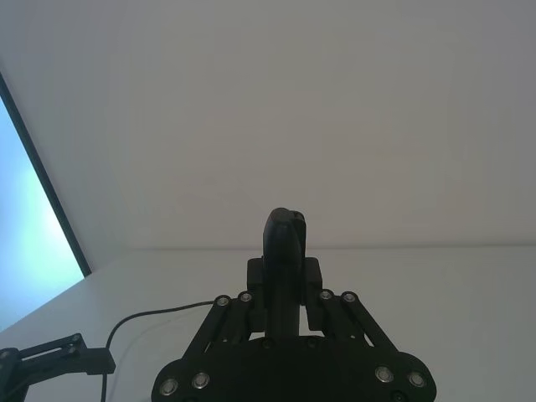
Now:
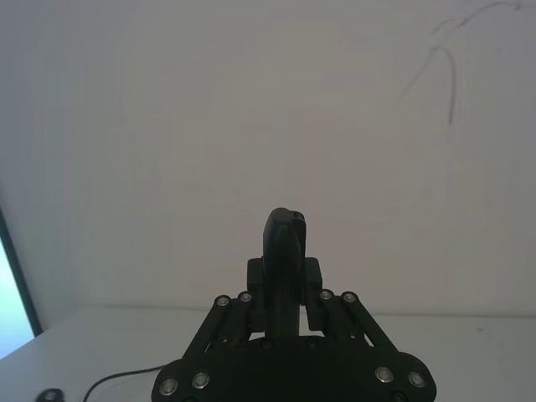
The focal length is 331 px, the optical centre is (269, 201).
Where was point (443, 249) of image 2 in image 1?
[498, 171]
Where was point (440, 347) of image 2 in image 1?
[496, 276]
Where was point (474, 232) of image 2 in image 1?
out of view
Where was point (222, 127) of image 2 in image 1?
[239, 46]
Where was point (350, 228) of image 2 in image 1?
[389, 153]
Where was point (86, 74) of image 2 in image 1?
out of view
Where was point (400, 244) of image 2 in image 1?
[447, 167]
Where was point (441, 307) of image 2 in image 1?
[493, 237]
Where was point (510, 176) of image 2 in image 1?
out of view
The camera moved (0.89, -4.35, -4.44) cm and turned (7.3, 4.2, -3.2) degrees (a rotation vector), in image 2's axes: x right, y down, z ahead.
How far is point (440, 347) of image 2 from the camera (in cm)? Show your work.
Same point in image 1: (496, 276)
Lens distortion: small
Without the rotation = (496, 276) rotated by (-7.3, -4.2, 3.2) degrees = (464, 329)
Disparity in x = 464 - 440 = 24 px
Pixels from centre = 464 - 269 = 195 px
Depth = (focal length * move right - pixels from centre * move ahead) / disparity = (331 * 0.89 - 195 * (-4.44)) / 24 = (294.59 - (-865.8)) / 24 = 1160.39 / 24 = 48.3 cm
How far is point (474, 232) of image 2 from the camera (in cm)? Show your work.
Same point in image 1: out of view, so can't triangulate
Depth ~ 50.8 cm
